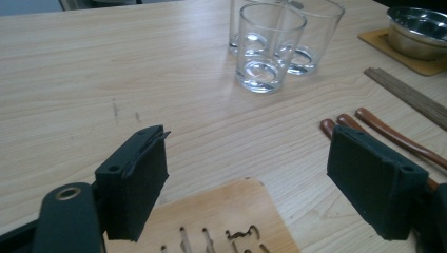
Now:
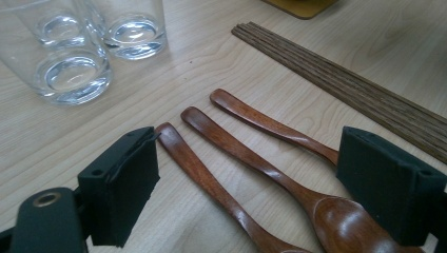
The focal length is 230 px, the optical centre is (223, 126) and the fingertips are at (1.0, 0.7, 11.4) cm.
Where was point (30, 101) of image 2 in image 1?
[232, 83]
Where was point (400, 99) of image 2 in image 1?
out of view
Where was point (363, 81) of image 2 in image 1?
out of view
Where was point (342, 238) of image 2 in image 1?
out of view
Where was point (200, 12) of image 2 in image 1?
[337, 52]
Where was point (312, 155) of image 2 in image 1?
[438, 169]
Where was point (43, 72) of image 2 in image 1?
[245, 64]
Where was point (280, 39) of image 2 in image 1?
[405, 86]
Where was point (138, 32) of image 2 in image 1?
[296, 56]
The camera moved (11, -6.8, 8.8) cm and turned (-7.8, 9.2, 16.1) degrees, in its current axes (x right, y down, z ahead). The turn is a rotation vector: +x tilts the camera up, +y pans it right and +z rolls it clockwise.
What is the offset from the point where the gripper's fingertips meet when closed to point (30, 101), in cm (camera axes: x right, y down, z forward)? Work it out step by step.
Same point in image 1: (232, 83)
Lens distortion: small
Corrected for the turn = (232, 83) rotated by (7.8, -9.2, -16.1) degrees = (178, 54)
Shift in x = 178 - 30 = 148 px
Pixels from centre = 178 - 223 = -45 px
Depth = (focal length · move right - pixels from centre · move ahead) / shift = (230 · 11 - (-45) · 8.8) / 148 = (2530 - (-396)) / 148 = 2926 / 148 = 19.8 cm
Right of the camera ≈ -16.9 cm
Down from the camera ≈ -2.2 cm
From the fingertips = (right, down, depth) - fingertips = (-16.9, -2.2, 19.8) - (1.0, 0.7, 11.4) = (-17.9, -2.9, 8.4) cm
Between the fingers? no
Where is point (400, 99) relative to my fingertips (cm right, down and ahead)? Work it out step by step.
Same point in image 1: out of view, so can't triangulate
Depth by eye ≈ 20.9 cm
Right of the camera = (x - centre x) · depth / focal length = (400 - 223) · 20.9 / 230 = 16.1 cm
Down from the camera = (y - centre y) · depth / focal length = (99 - 126) · 20.9 / 230 = -2.5 cm
From the fingertips = (right, down, depth) - fingertips = (16.1, -2.5, 20.9) - (1.0, 0.7, 11.4) = (15.1, -3.2, 9.5) cm
Between the fingers? no
